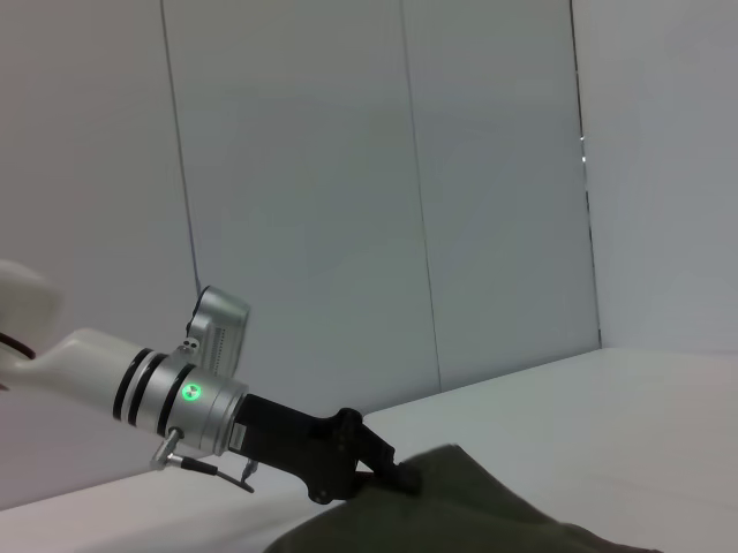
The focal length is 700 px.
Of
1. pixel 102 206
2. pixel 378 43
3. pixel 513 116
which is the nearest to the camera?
pixel 102 206

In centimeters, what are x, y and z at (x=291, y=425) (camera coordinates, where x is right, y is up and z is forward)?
(-6.5, -11.4, 53.9)

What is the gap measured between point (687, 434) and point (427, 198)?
54.4cm

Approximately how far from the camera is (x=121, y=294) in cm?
85.6

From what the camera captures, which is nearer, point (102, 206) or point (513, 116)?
point (102, 206)

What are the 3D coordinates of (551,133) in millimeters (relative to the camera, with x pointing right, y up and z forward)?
(330, 273, 1316)

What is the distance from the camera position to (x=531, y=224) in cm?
128.8

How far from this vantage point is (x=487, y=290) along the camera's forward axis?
1.224 m

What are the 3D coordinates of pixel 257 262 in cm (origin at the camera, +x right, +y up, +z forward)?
(-16.3, 2.3, 96.3)

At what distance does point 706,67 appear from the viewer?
1144 mm

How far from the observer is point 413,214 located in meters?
1.129

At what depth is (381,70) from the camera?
1092mm

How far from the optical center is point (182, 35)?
906 mm

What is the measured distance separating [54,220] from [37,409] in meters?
0.216

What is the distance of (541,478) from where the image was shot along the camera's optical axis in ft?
2.259

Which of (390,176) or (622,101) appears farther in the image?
(622,101)

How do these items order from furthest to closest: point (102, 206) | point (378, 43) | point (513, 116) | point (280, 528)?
point (513, 116) → point (378, 43) → point (102, 206) → point (280, 528)

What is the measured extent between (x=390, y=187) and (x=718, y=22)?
58.4cm

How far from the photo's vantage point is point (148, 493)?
781 mm

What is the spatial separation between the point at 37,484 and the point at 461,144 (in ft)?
2.640

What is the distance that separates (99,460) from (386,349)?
1.452 ft

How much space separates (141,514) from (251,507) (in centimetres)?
11.7

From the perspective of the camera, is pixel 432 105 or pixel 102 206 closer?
pixel 102 206
